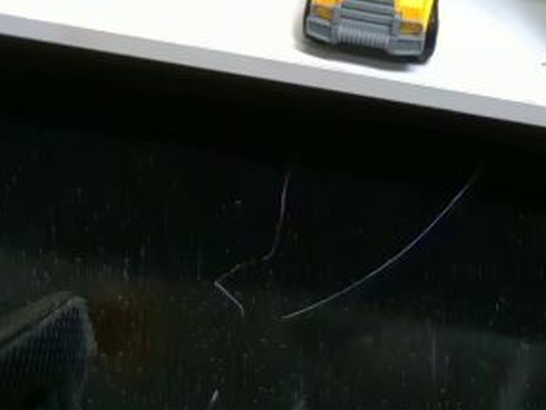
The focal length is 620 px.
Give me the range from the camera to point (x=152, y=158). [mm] Around 390 millimeters.
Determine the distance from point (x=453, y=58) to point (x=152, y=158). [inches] Around 7.5 inches.
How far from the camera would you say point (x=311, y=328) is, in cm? Around 29.3 centimeters.
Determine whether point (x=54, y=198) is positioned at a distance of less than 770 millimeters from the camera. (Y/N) Y.
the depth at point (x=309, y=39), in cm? Around 31.1 centimeters.
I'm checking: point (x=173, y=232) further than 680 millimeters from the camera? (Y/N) N.
